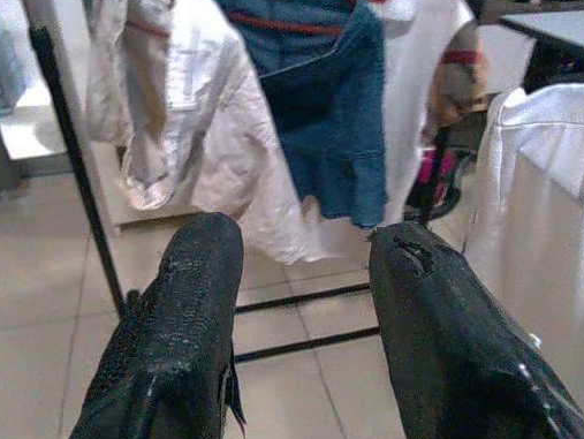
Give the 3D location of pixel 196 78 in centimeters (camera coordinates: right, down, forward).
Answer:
(-12.4, -18.1, 59.7)

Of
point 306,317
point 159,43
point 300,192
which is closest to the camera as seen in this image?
point 159,43

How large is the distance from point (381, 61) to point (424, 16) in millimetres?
96

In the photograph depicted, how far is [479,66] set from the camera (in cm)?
66.6

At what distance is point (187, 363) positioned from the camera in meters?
0.058

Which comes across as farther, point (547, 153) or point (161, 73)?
point (161, 73)

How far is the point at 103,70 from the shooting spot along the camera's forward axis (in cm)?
70.8

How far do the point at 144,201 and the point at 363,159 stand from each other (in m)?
0.329

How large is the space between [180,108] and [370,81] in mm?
272

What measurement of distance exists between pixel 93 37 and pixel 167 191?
0.295 metres

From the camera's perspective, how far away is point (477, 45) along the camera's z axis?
0.660 metres

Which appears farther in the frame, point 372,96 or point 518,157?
point 372,96

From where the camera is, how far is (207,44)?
0.581 metres

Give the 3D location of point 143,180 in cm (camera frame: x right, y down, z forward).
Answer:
(-22.2, -5.7, 68.6)

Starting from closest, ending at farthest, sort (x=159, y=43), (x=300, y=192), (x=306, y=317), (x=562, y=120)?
(x=562, y=120) → (x=159, y=43) → (x=300, y=192) → (x=306, y=317)

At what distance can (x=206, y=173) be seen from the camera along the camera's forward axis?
0.706 metres

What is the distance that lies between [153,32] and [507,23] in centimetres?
57.1

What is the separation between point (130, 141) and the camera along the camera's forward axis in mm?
671

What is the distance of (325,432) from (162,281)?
92.6cm

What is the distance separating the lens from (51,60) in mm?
625

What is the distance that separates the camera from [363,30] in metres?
0.625

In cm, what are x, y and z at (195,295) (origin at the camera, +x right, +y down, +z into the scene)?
(-1.4, 1.1, 6.6)

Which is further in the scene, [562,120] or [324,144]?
[324,144]
